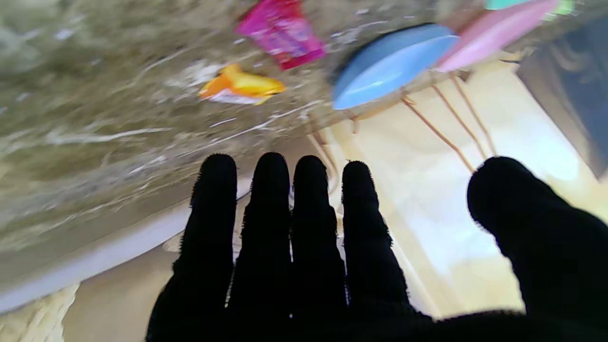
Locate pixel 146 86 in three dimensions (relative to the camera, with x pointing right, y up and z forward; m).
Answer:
(-0.104, 0.053, 0.168)

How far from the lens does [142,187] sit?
382 mm

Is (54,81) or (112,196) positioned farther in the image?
(112,196)

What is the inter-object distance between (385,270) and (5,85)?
0.614 feet

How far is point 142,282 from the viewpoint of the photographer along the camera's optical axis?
41.8cm

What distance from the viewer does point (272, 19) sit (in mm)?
157

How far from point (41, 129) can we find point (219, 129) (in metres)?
0.150

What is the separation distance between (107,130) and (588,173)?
105.8 centimetres

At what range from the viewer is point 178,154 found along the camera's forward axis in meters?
0.313

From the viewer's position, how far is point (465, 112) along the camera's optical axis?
0.689 metres

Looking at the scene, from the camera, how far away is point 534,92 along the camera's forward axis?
728mm

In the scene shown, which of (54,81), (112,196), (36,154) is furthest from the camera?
(112,196)

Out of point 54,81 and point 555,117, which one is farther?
point 555,117

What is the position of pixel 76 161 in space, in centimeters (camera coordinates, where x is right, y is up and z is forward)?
(-19.6, 0.6, 22.0)

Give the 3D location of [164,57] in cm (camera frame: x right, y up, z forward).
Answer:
(-8.2, 6.5, 15.0)

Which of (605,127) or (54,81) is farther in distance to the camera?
(605,127)

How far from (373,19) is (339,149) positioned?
0.391 m

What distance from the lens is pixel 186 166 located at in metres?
0.374

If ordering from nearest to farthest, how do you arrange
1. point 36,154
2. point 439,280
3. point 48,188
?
point 36,154
point 48,188
point 439,280

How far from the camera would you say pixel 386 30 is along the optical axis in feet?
0.769

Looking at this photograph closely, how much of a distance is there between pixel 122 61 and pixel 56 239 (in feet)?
1.439

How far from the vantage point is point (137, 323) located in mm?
391

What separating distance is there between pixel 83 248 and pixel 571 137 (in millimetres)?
1169
